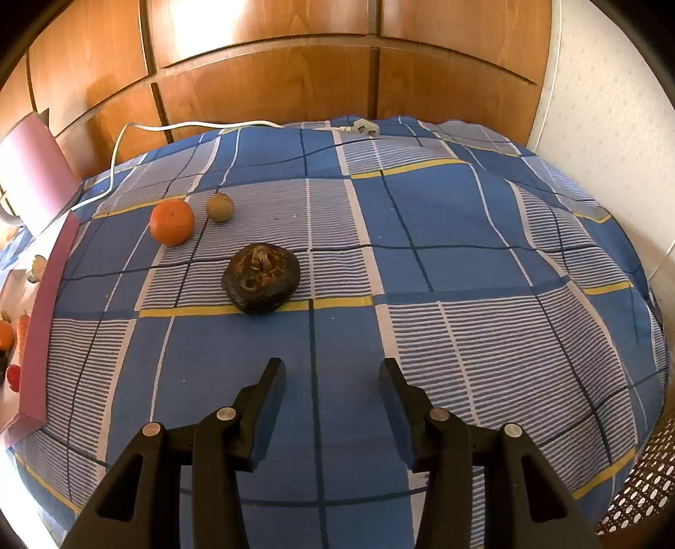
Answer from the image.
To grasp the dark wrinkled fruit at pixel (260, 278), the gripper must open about 1.8 in.
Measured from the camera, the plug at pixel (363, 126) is 11.4 in away.
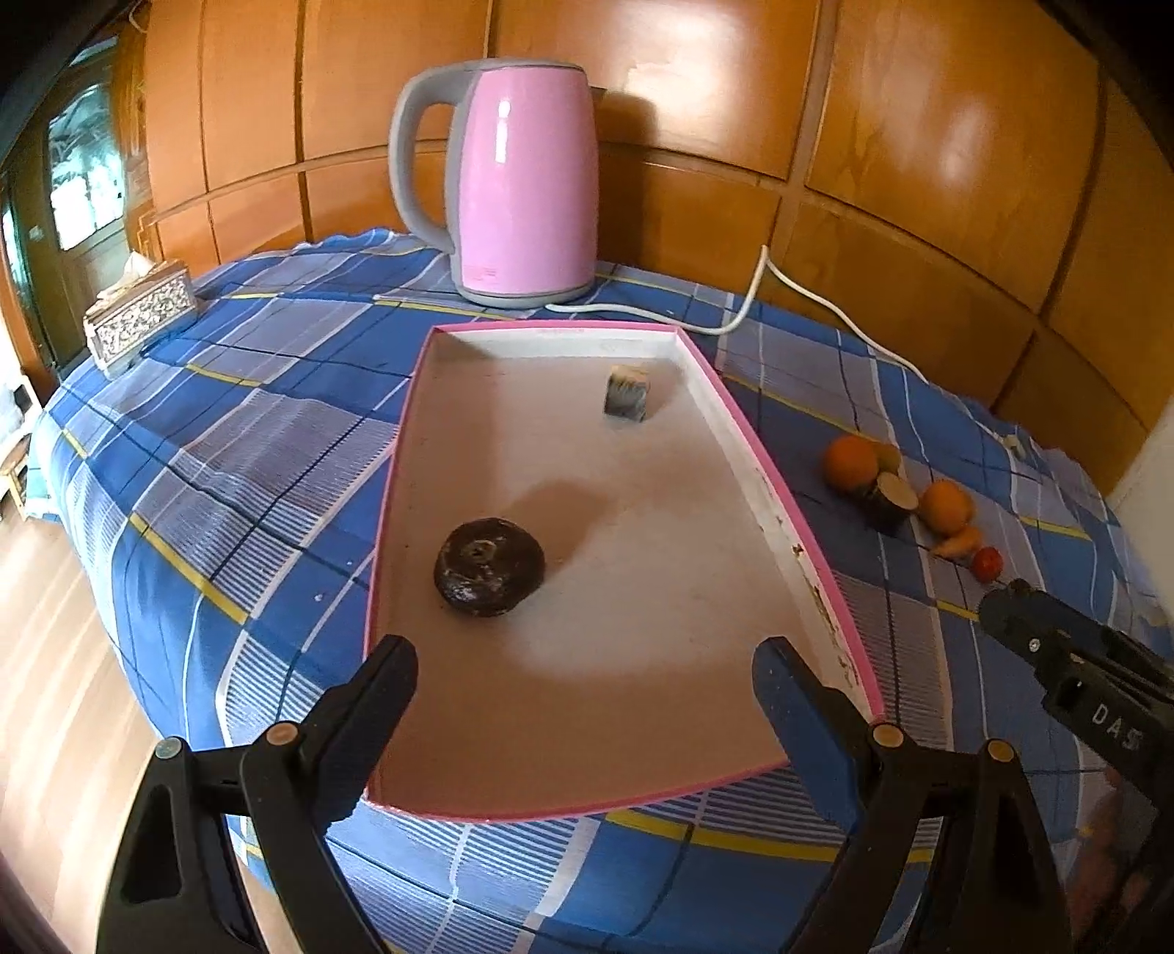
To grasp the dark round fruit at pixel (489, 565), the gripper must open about 1.7 in.
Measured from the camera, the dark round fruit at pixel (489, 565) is 6.7 in away.
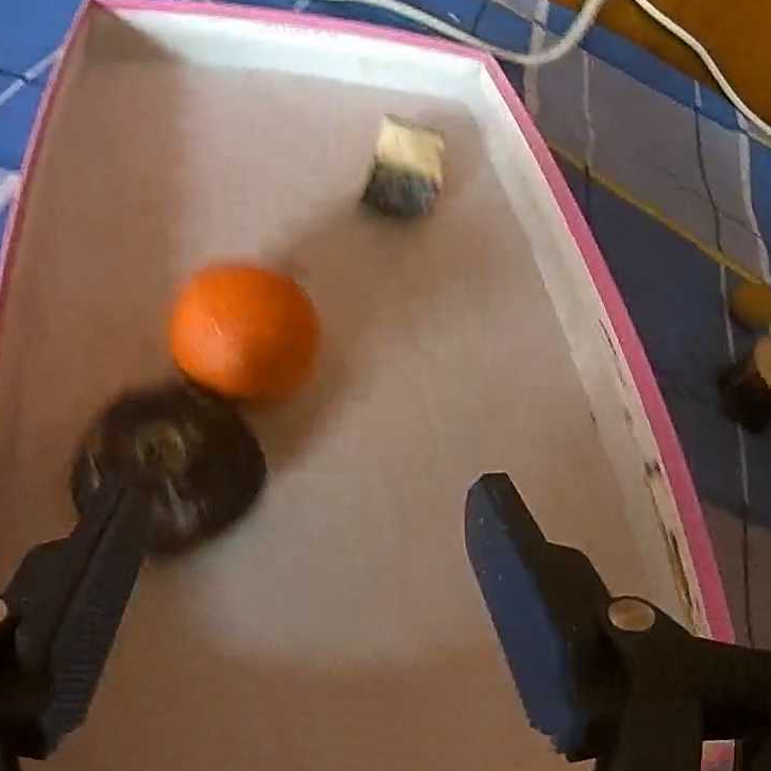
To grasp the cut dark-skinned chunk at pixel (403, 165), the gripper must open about 1.0 in.
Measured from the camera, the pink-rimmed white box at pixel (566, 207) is 8.9 in away.
